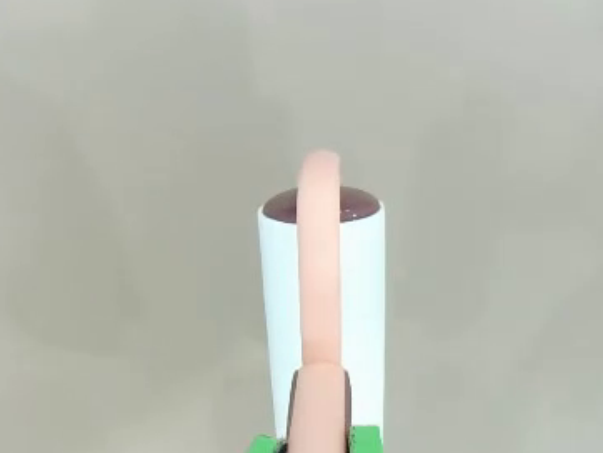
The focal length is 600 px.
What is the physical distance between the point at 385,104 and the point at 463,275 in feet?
0.387

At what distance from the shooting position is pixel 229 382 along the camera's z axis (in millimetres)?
332

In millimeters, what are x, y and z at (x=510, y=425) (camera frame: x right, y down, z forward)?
(143, 132, 378)

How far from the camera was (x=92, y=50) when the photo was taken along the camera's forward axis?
0.325 m

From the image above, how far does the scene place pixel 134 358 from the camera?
320mm

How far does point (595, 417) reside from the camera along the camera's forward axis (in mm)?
398

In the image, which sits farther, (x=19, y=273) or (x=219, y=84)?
(x=219, y=84)

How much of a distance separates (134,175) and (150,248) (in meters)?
0.042

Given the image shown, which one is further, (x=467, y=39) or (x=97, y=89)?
(x=467, y=39)

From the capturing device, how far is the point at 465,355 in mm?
371

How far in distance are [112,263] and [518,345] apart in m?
0.263

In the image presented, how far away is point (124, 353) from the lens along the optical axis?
0.319 meters

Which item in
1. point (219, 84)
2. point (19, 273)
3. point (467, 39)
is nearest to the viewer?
point (19, 273)

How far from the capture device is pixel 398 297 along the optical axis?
0.361m

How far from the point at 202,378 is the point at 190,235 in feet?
0.264

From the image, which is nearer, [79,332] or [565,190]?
[79,332]

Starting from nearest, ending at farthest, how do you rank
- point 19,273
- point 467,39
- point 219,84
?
point 19,273
point 219,84
point 467,39

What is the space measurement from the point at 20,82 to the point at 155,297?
0.482ft

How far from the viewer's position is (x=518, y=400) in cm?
38.0

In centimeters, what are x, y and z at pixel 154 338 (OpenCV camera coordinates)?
(-8.2, 6.1, 32.4)

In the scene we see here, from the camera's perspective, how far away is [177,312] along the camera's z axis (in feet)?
1.076

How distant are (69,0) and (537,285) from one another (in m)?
0.347

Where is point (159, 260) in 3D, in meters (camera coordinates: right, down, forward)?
(-0.078, 0.018, 0.327)
